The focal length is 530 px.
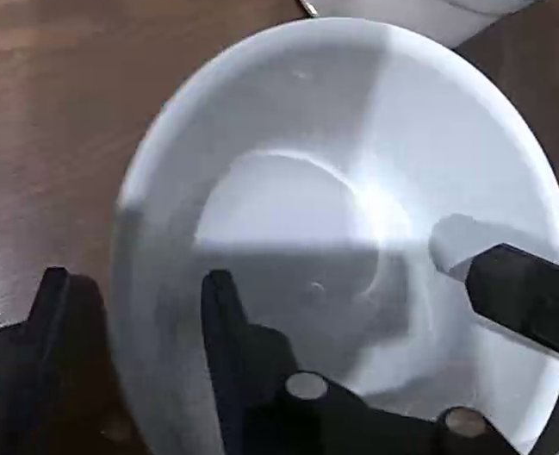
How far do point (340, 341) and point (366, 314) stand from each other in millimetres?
11

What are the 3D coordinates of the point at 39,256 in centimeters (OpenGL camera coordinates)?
(-6.1, -0.9, -12.6)

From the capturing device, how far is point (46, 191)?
0.129 m

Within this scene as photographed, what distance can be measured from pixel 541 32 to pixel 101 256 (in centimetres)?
22.2

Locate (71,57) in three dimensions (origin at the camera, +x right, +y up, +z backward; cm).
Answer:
(-5.9, 4.9, -13.8)

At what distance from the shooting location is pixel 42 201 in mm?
128

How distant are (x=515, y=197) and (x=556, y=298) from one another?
0.034 metres

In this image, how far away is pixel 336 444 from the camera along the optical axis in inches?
2.82

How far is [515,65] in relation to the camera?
0.684 ft

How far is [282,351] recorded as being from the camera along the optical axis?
9.2cm

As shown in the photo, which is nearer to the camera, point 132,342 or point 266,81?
point 132,342

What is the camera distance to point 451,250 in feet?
0.492

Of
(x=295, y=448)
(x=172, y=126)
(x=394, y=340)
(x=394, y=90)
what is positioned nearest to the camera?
(x=295, y=448)

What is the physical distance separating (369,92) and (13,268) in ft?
0.336

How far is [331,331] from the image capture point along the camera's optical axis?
14.8 centimetres

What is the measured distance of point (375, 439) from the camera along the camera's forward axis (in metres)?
0.074

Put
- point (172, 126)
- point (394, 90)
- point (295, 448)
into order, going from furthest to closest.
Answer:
point (394, 90) → point (172, 126) → point (295, 448)

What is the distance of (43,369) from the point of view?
0.081m

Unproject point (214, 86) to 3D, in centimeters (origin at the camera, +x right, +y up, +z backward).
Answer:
(-1.3, 2.8, -10.3)

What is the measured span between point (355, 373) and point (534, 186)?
0.071m

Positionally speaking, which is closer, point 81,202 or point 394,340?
point 81,202

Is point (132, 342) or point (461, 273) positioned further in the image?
point (461, 273)
